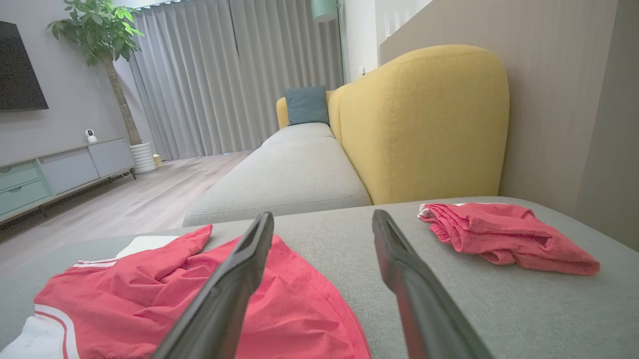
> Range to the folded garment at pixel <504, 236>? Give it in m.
About 0.28 meters
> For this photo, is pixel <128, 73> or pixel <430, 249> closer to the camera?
Pixel <430, 249>
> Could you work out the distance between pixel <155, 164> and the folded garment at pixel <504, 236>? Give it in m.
About 3.89 meters
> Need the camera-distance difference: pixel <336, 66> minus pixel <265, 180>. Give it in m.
About 2.64 meters
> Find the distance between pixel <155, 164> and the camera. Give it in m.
About 3.27 meters
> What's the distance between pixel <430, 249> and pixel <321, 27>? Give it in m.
About 3.78 meters
